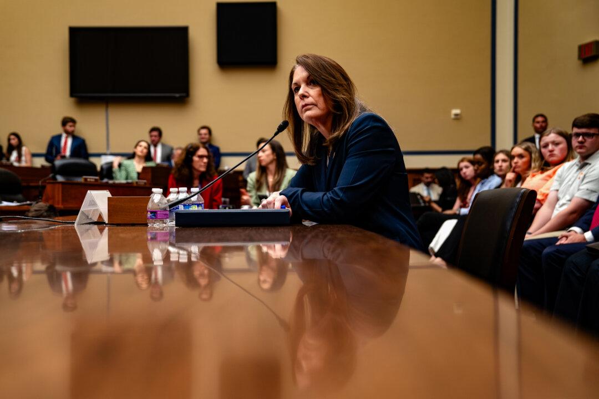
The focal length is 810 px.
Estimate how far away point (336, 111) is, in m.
3.742
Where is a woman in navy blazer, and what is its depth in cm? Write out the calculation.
Position in the image: (343, 156)
Edges: (297, 59), (406, 244)
Size in pixels = sqrt((406 - 297)^2 + (244 - 59)^2) = 215 px
True size ≈ 93.6 cm
Distance = focal length * true size / size in pixels = 810 * 93.6 / 215 = 352.6 cm
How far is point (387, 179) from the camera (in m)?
3.503
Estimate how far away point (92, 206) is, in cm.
360.7
